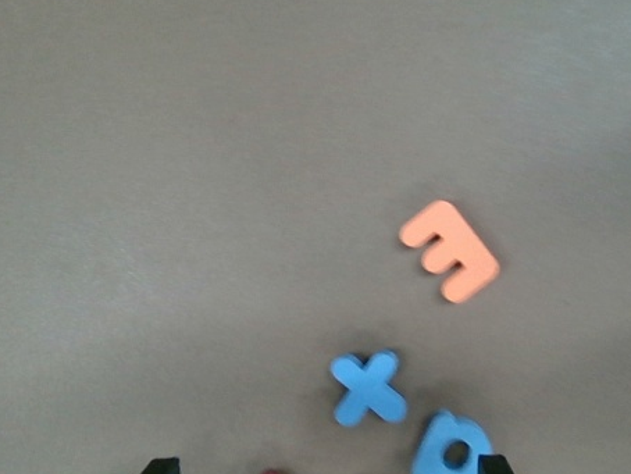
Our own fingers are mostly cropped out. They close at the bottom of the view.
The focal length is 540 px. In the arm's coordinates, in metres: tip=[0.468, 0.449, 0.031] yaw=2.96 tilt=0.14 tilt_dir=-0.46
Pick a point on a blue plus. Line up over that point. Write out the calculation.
Blue plus: at (369, 387)
Where the gripper would land: (346, 428)
Offset right in the image ≈ 0.009 m
Offset up in the image ≈ 0.018 m
Image right, in the arm's axes = (cos(yaw), sin(yaw)) = (cos(2.96), sin(2.96)) = (-0.984, 0.181)
Image up, in the arm's axes = (-sin(yaw), cos(yaw)) = (-0.181, -0.984)
Move = offset right × image right + offset up × image up = 0.009 × (-0.984, 0.181) + 0.018 × (-0.181, -0.984) = (-0.012, -0.016) m
New position = tip + move = (0.468, 0.449) + (-0.012, -0.016) = (0.456, 0.433) m
Length of the move = √((-0.012)² + (-0.016)²) = 0.02000 m
Lined up before moving (within 0.02 m)? 0.02000 ≥ 0.02, so no
